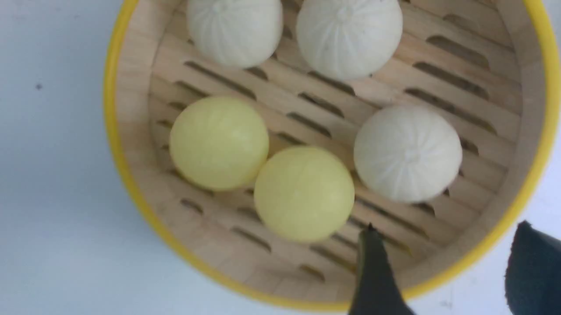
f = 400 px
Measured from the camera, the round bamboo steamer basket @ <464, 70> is 21.4 centimetres away.
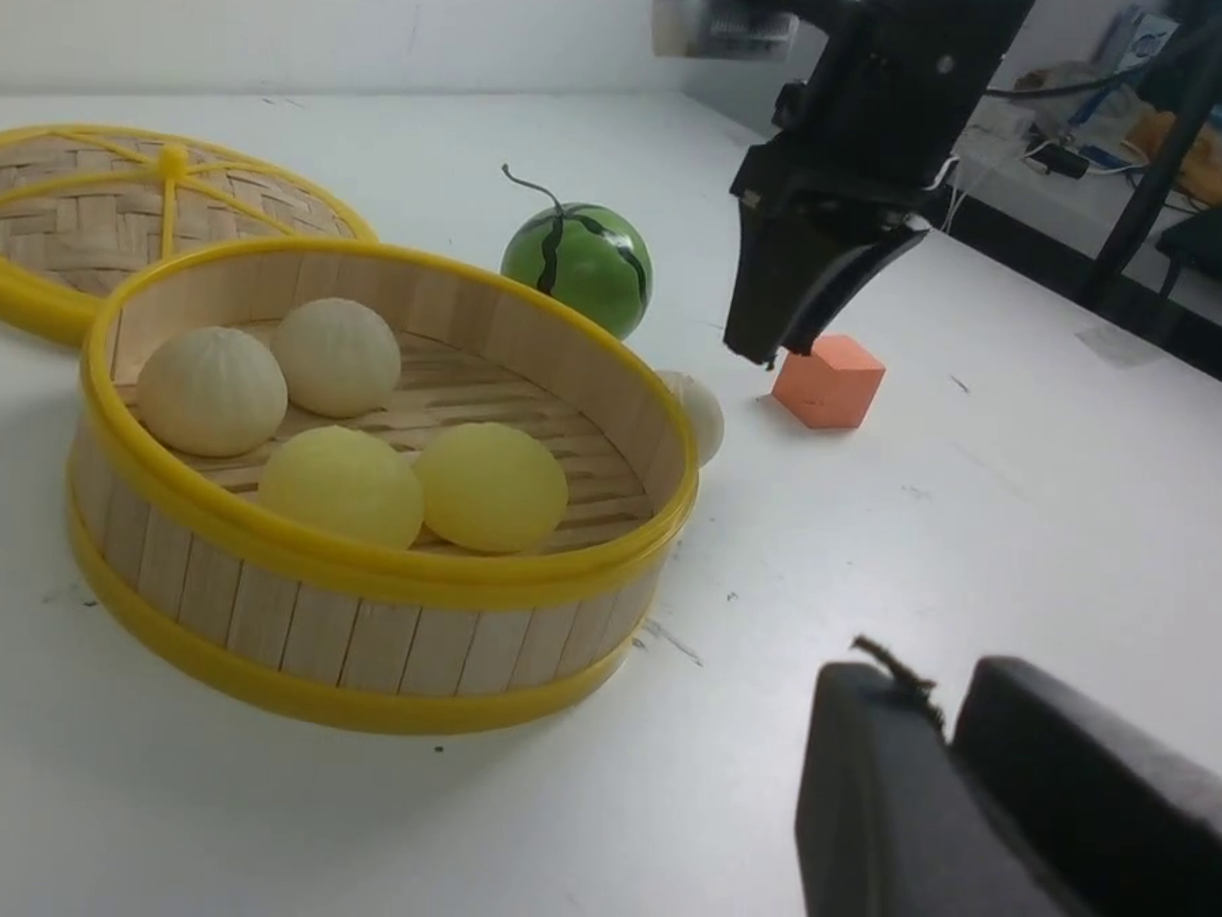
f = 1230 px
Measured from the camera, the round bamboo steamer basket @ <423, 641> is 36.7 centimetres away.
